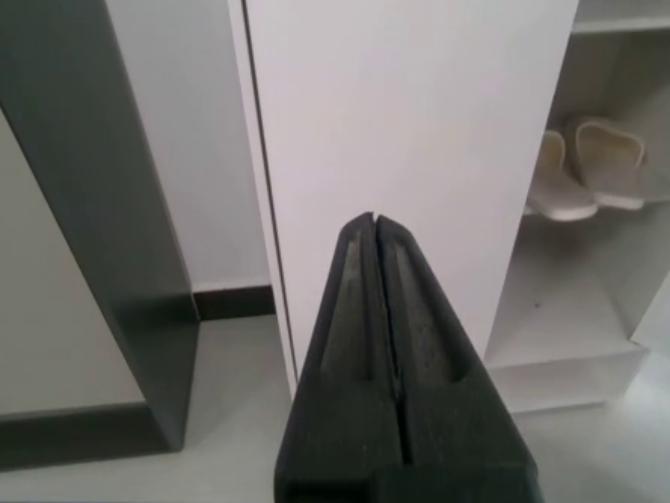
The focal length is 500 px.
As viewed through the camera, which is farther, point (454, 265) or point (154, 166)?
point (154, 166)

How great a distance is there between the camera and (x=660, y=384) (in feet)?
2.96

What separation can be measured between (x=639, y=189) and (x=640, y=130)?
115 millimetres

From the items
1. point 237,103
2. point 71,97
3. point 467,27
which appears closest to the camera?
point 467,27

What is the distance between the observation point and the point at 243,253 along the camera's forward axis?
956mm

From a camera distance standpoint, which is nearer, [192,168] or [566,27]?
[566,27]

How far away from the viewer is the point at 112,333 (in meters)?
0.62

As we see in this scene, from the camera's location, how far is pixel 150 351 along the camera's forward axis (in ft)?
2.37

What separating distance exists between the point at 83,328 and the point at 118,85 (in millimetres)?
327

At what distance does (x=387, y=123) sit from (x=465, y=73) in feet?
0.26

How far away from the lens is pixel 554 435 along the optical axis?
0.84m

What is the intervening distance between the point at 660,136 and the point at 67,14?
0.76 meters

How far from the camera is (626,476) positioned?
791 mm

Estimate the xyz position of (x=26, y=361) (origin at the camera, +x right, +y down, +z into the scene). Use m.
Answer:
(-0.397, 0.142, 0.636)

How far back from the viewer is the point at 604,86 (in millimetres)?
777

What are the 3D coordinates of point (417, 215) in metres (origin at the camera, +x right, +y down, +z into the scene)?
(0.087, -0.039, 0.537)

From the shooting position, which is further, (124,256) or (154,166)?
(154,166)

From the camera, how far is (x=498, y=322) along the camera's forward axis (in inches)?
31.82

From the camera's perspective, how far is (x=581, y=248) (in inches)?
35.56

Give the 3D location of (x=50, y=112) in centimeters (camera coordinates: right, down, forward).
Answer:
(-27.8, -13.6, 48.5)

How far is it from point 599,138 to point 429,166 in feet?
1.21

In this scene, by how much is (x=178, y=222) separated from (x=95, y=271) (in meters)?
0.34

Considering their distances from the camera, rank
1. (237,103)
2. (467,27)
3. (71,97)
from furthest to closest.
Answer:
(237,103), (71,97), (467,27)
